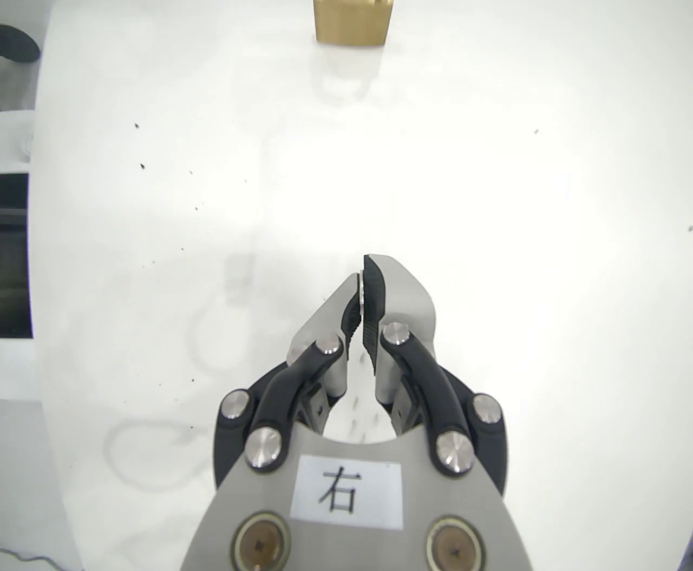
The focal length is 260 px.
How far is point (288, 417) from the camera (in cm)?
6.5
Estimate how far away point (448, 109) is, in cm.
16.4
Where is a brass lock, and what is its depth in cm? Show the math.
Location: (352, 23)
Edges: (315, 23), (389, 23)
Span in the image = 389 - 315 = 74 px
True span ≈ 4.4 cm
Distance from the camera = focal length × true span / span in the image = 260 × 4.4 / 74 = 15.5 cm
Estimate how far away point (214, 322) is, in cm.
15.6
